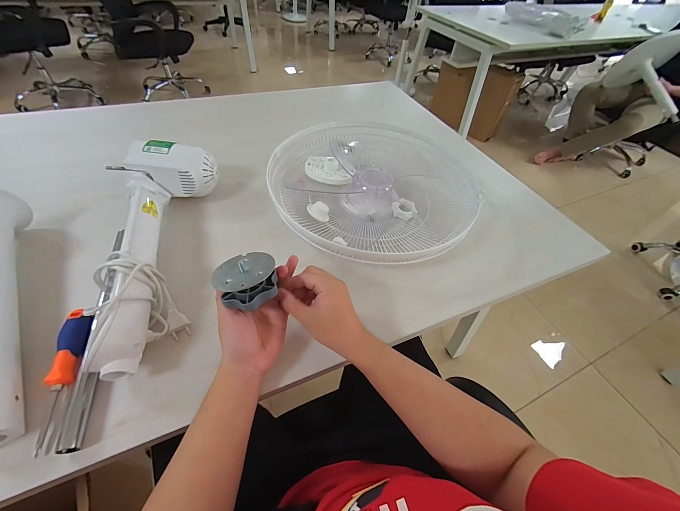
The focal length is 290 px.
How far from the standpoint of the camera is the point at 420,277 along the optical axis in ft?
1.847

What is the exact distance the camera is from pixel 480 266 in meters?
0.602

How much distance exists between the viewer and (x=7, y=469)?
13.07 inches

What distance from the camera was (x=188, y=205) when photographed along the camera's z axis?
2.030 ft

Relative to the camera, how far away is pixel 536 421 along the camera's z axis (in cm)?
122.9

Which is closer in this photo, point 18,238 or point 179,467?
point 179,467

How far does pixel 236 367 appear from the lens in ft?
1.190

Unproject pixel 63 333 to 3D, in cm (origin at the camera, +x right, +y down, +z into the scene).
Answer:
(-39.1, 11.0, 40.8)

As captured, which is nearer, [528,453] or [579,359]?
[528,453]

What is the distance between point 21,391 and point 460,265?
70.6 centimetres

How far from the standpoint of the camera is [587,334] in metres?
1.392

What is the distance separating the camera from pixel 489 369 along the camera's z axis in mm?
1308

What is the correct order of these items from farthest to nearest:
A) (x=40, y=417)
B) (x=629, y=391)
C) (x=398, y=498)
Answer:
(x=629, y=391), (x=40, y=417), (x=398, y=498)

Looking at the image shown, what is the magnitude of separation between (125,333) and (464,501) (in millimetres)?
419

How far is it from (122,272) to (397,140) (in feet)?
2.175

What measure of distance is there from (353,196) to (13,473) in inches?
25.58

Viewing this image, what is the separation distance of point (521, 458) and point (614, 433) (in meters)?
1.431

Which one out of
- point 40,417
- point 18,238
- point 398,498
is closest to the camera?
point 398,498

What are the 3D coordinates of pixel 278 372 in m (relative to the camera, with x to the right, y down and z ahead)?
(-0.089, 0.168, 0.415)

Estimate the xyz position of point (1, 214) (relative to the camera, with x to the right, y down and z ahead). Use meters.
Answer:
(-0.583, -0.070, 0.497)

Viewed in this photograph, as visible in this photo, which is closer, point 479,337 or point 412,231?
point 412,231

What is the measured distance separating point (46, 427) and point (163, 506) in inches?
8.06

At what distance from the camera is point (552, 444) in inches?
46.93
